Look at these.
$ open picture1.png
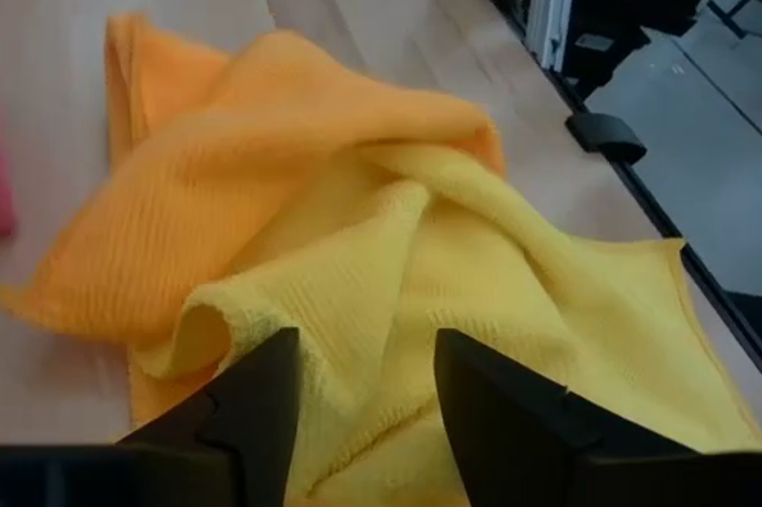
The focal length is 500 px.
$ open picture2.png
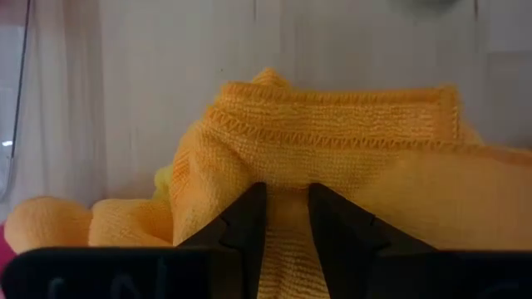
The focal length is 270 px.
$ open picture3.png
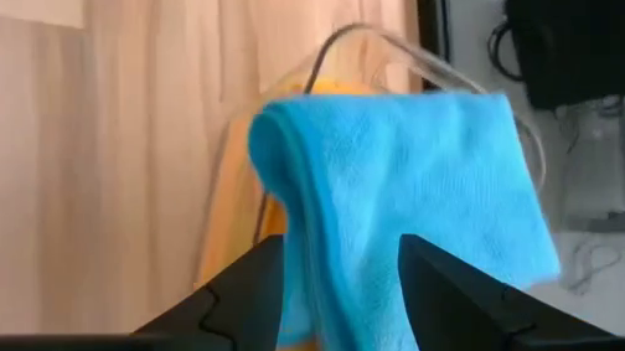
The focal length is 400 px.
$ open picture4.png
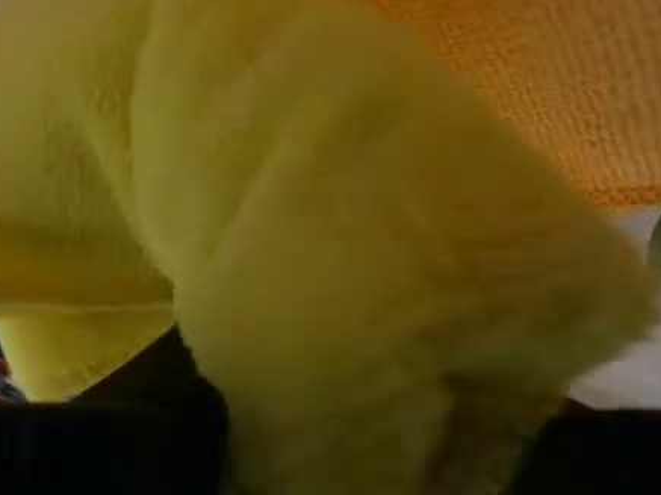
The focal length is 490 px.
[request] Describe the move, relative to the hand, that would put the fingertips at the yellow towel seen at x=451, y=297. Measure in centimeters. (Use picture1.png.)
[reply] right 2.3, up 0.2, forward 2.9
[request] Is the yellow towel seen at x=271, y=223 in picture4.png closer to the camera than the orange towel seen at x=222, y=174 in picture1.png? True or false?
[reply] true
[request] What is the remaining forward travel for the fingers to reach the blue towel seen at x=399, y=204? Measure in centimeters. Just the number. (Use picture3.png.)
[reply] 3.6
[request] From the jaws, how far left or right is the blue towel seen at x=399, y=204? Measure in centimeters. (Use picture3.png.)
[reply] right 2.1
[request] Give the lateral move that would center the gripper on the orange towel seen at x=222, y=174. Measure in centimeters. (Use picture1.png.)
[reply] left 3.8
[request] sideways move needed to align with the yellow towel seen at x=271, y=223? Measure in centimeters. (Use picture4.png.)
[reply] left 0.8
